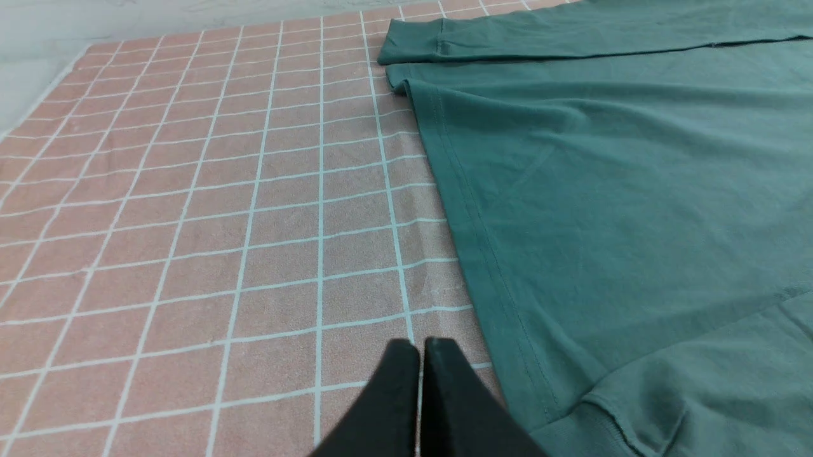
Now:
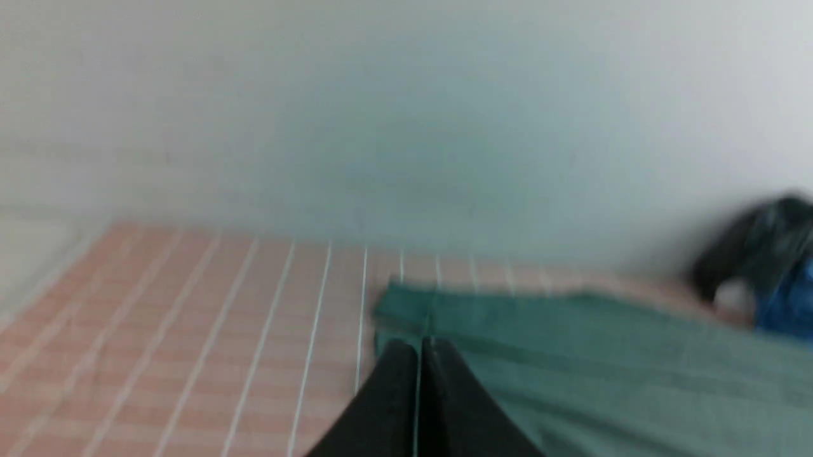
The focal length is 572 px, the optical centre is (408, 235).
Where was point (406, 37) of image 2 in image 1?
out of view
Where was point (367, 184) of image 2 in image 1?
out of view
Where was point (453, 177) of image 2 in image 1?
out of view
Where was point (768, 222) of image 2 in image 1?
out of view
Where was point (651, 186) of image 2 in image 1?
out of view
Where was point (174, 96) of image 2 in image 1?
out of view
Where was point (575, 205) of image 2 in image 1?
out of view
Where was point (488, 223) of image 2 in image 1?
out of view
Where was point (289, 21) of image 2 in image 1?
out of view
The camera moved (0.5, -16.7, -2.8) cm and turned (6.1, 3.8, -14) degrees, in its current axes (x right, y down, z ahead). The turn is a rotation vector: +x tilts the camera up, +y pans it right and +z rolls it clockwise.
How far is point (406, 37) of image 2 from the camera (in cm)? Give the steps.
Same point in image 1: out of view, so can't triangulate
Depth by eye ~ 48.1 cm
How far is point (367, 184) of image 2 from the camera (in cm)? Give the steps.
Same point in image 1: out of view, so can't triangulate
Depth by eye ~ 56.9 cm
